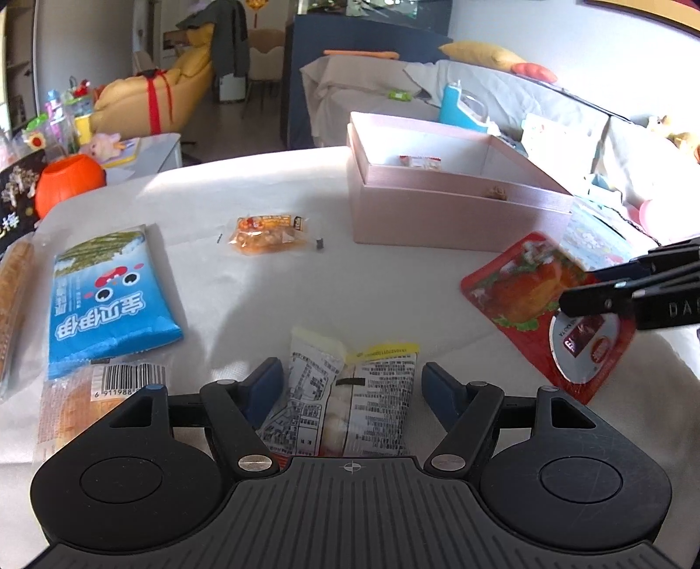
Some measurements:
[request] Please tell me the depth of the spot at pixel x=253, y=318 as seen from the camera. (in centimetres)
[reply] 19 centimetres
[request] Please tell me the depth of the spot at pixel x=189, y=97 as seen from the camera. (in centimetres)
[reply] 138 centimetres
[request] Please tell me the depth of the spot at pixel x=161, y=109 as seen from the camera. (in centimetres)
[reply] 129 centimetres
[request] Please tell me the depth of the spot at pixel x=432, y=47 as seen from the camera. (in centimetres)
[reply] 154 centimetres
